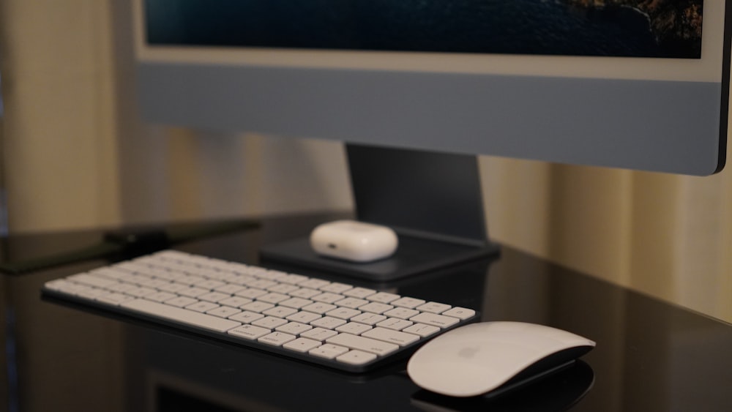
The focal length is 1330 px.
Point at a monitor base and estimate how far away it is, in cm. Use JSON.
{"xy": [388, 266], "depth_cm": 90.7}
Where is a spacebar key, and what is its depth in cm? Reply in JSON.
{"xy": [179, 315], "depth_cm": 77.8}
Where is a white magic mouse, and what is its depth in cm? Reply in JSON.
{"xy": [492, 356], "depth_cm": 66.2}
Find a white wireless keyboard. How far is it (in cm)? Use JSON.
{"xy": [265, 309], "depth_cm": 77.8}
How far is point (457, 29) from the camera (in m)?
0.85
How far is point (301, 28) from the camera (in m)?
0.95
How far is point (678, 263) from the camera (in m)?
1.07
